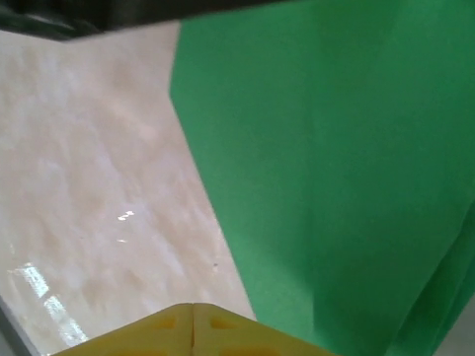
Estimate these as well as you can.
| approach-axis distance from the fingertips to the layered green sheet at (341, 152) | 1 inch |
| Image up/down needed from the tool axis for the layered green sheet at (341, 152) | up |
